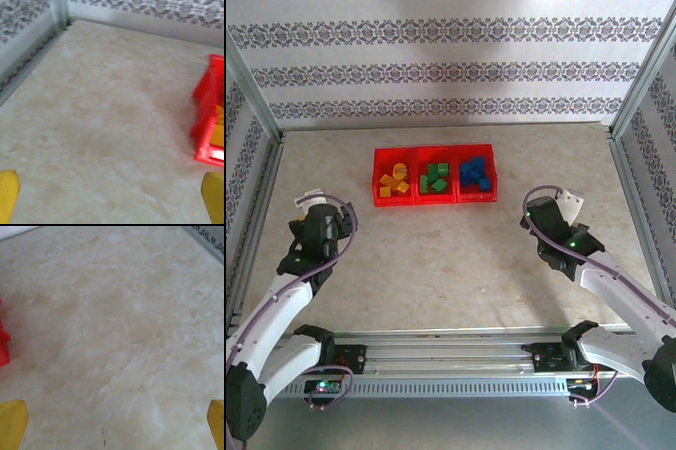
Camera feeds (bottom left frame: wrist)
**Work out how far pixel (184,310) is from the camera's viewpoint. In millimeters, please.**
about 305 mm

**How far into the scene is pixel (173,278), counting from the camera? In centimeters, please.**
about 33.9 cm

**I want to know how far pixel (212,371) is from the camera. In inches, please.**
about 10.0 in

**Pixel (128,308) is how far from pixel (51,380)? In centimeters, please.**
about 17.0 cm

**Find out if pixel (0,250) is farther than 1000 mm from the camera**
no

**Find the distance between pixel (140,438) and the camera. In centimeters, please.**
about 22.5 cm

